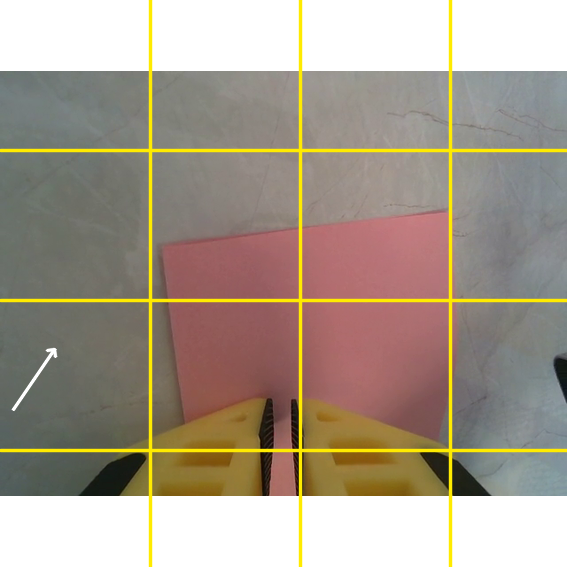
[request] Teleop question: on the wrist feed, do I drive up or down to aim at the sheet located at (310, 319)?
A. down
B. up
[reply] B
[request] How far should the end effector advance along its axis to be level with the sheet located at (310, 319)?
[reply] 1.2 centimeters
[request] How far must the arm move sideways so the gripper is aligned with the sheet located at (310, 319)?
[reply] 0.8 centimeters right
